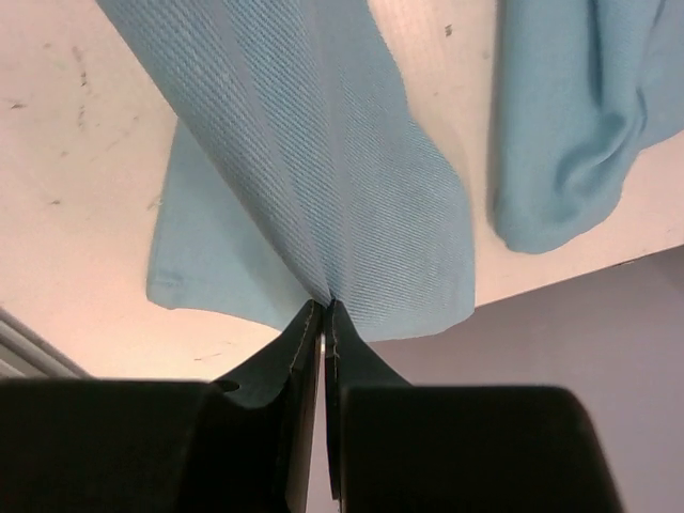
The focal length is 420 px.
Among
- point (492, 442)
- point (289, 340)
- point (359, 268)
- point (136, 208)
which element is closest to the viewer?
point (492, 442)

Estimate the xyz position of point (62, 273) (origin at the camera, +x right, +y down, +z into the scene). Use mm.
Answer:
(-171, 9, 251)

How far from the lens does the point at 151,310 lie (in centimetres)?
27.9

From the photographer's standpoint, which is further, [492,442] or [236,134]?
[236,134]

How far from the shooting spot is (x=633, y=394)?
276 millimetres

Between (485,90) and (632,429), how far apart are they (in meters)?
0.23

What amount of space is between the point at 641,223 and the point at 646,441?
141 mm

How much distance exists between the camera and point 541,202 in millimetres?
241

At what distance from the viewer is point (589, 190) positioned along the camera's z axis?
23.8cm

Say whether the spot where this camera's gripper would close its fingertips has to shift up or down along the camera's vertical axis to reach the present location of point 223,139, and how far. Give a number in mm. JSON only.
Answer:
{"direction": "up", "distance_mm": 48}

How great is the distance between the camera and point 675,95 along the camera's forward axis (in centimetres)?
21.8

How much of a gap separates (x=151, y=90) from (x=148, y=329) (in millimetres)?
170

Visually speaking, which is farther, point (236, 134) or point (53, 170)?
point (53, 170)

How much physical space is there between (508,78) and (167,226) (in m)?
0.20

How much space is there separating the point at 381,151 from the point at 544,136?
9.6cm

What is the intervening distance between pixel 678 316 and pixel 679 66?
0.591ft

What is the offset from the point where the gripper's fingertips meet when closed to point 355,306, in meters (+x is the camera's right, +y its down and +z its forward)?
(0.011, 0.002, 0.011)

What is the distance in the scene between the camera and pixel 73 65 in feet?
0.59

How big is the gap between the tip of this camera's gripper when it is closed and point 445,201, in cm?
11.1

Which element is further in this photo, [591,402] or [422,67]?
[591,402]

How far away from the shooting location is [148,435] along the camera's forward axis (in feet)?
0.10

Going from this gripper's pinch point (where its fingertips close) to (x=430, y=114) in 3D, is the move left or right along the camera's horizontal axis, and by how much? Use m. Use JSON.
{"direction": "right", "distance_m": 0.051}

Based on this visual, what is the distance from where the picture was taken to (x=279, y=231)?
128 mm

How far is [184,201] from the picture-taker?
229 millimetres

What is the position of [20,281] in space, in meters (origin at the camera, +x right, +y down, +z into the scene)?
(-0.198, 0.015, 0.252)

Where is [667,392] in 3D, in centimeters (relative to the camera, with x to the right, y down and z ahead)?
(21.5, 8.9, 27.0)

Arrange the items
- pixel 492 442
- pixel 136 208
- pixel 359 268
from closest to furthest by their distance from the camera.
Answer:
1. pixel 492 442
2. pixel 359 268
3. pixel 136 208
